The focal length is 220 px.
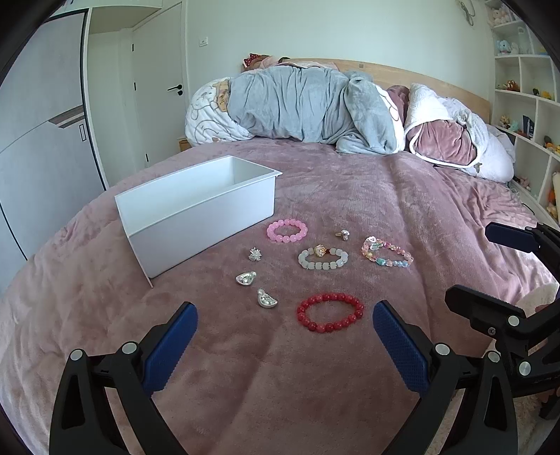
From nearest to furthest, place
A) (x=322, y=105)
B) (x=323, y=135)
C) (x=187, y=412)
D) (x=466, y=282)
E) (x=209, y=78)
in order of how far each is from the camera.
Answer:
1. (x=187, y=412)
2. (x=466, y=282)
3. (x=322, y=105)
4. (x=323, y=135)
5. (x=209, y=78)

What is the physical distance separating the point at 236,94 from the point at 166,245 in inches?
36.50

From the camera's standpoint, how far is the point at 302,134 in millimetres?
986

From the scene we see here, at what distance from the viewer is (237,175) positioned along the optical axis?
51.2cm

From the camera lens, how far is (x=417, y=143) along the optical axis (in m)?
0.795

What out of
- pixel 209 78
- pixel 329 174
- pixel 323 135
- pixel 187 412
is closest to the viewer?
pixel 187 412

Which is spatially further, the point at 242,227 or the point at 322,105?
the point at 322,105

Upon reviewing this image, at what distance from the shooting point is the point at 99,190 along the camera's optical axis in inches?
51.47

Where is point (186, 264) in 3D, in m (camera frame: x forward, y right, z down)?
(0.324, -0.150, 0.057)

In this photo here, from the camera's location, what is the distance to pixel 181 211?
29.0 centimetres

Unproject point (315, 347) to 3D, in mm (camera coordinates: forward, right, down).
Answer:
(200, 37, 126)

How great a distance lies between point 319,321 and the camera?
0.752 feet

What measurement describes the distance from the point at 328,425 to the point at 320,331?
105 mm

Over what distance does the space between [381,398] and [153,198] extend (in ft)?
1.631

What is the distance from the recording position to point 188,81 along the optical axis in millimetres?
1564

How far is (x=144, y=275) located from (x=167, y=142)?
2.272m

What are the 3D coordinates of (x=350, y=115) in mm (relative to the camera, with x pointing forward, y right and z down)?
(801, 294, -482)

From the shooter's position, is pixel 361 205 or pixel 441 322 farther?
pixel 361 205

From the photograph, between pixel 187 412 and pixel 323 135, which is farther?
pixel 323 135

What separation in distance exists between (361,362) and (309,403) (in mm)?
67

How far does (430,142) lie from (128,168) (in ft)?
9.337

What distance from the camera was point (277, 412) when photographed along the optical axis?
14.7 cm

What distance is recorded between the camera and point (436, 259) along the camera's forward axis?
280 mm
